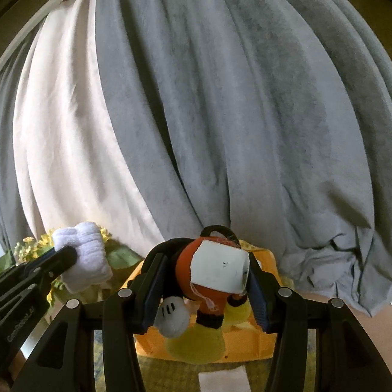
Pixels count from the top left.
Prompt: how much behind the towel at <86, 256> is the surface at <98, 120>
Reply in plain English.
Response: Looks like 276 mm.

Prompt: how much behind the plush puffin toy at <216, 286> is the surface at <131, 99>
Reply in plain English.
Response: Looks like 243 mm.

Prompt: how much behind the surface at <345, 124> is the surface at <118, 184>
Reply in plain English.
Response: Looks like 242 mm.

